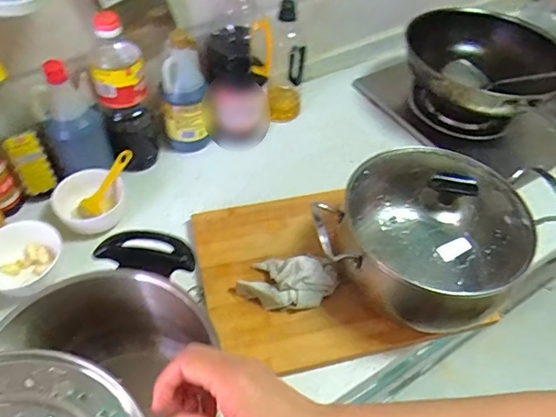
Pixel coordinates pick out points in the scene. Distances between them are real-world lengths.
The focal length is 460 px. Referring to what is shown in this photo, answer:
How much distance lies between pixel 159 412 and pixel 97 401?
49mm

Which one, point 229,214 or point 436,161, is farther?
point 229,214

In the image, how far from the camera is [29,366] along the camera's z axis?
1.123ft

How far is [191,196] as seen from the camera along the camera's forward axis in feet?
2.720

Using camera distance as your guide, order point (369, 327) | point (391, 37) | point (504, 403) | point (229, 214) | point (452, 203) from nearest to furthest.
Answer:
point (504, 403) < point (452, 203) < point (369, 327) < point (229, 214) < point (391, 37)

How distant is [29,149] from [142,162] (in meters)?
0.176

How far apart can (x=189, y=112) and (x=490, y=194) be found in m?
0.481

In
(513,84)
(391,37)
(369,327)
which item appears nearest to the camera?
(369,327)

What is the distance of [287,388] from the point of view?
0.331 metres

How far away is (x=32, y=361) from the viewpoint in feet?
1.127

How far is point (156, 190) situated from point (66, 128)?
182 millimetres

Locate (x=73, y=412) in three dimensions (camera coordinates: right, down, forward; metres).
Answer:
(-0.148, 0.147, 0.332)

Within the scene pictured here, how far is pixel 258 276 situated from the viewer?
650 mm

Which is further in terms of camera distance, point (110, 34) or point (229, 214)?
point (229, 214)

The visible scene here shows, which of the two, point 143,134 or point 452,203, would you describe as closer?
point 452,203

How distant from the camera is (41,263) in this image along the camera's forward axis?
0.657 m

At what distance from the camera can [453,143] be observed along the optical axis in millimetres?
915

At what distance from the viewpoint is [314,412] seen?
0.321m

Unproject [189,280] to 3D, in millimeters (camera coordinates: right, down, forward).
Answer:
(-130, 105, 676)

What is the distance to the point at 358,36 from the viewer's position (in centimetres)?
101.1

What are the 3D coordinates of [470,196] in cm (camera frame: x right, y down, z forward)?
(23.1, -1.4, 55.7)

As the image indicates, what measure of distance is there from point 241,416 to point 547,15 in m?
0.996

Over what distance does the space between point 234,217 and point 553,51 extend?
67.5 centimetres
